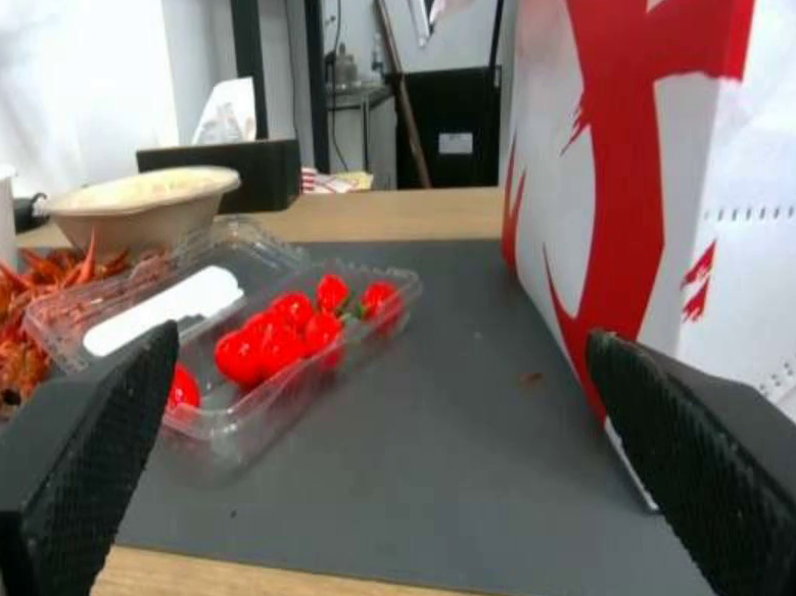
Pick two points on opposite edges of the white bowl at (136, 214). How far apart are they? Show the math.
Actual span ≈ 15.6 cm
Endpoints: (60, 229), (220, 199)
Apparent span = √((220 - 60)² + (229 - 199)²) = 163 px
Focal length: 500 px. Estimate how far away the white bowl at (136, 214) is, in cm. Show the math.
Distance from the camera = focal length · actual span / apparent span = 500 · 15.6 / 163 = 47.9 cm
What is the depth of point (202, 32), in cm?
91.0
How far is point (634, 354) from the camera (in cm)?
10.5
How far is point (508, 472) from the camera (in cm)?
24.3
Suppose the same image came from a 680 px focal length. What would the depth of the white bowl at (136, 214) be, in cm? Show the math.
Distance from the camera = focal length · actual span / apparent span = 680 · 15.6 / 163 = 65.1 cm
